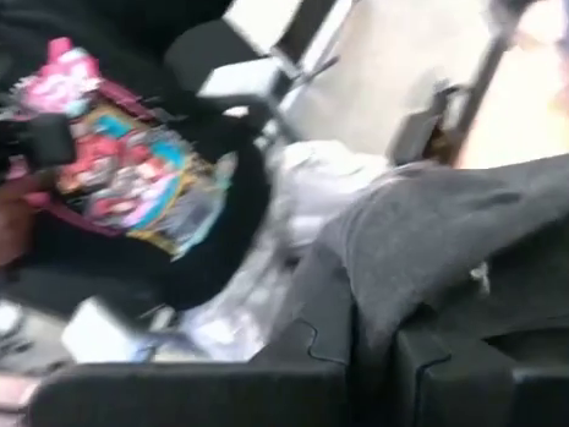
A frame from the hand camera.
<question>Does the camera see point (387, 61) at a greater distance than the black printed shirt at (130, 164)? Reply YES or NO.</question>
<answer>YES</answer>
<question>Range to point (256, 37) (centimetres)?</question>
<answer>~217.4 centimetres</answer>
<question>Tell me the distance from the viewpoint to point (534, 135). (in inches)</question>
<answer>~10.6 inches</answer>
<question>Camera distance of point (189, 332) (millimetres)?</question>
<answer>~725 millimetres</answer>
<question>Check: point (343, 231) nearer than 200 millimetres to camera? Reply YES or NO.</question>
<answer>YES</answer>
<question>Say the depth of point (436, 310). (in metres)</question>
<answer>~0.074 metres</answer>
